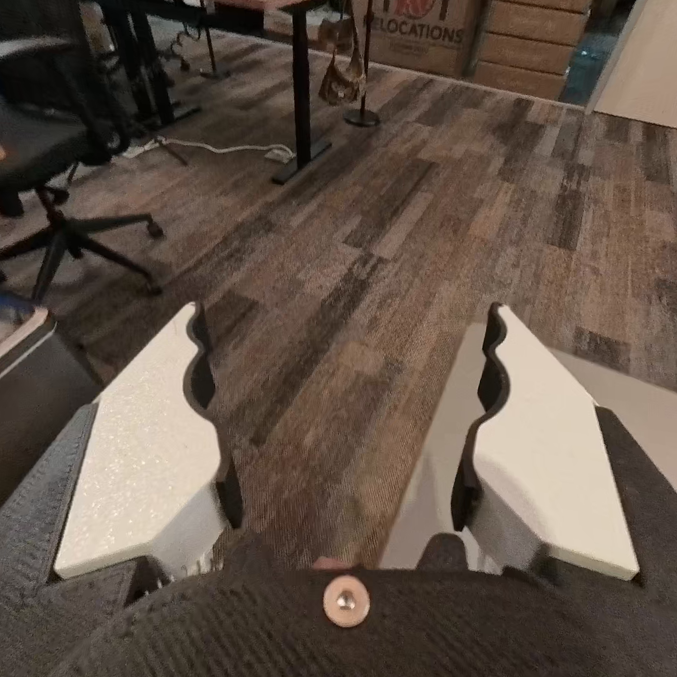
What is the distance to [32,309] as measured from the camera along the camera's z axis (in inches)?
38.56

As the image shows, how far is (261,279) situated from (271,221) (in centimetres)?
42.0

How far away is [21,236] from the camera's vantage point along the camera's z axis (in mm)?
1747

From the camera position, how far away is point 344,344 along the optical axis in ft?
4.666

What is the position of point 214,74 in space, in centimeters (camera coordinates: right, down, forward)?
(-100.3, -213.0, 310.0)

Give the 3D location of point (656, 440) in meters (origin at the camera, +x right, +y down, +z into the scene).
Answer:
(0.411, 0.132, 0.494)

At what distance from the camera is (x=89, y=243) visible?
146.9 centimetres

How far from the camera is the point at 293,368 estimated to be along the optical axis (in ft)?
4.429

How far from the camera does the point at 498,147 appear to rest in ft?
8.243

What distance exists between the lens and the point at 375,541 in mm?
1013

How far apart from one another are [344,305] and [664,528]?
1.498 meters

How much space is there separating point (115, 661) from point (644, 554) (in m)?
0.073

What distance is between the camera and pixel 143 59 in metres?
2.269

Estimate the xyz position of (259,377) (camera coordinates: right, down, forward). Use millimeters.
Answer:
(-269, 130, 1324)

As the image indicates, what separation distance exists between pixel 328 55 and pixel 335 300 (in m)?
3.250

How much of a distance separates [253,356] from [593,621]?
4.480ft

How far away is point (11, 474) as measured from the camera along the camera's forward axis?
101.1cm

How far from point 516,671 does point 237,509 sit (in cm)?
5.4
